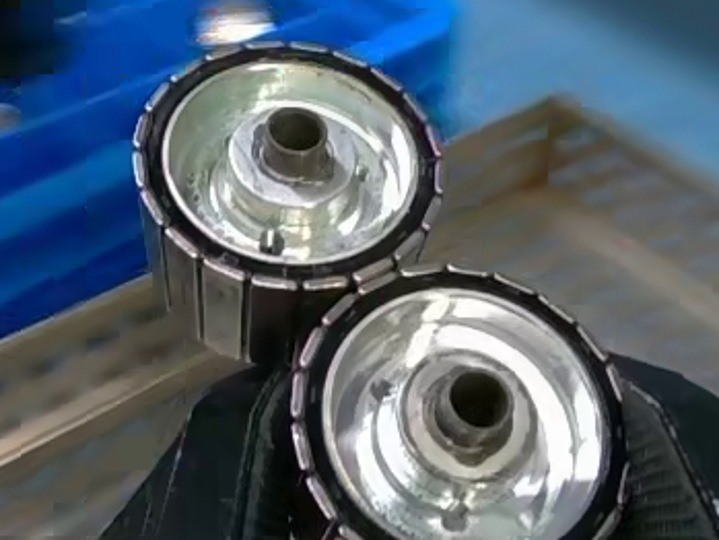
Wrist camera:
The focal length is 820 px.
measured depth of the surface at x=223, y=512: 6.5 centimeters
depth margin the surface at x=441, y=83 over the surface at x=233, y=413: 19.0 centimeters
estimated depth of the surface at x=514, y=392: 8.1 centimeters
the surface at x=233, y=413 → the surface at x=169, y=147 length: 3.5 centimeters
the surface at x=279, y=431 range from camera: 7.9 centimeters
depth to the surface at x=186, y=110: 9.7 centimeters
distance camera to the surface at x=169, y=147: 9.5 centimeters
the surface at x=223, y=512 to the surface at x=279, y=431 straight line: 1.5 centimeters
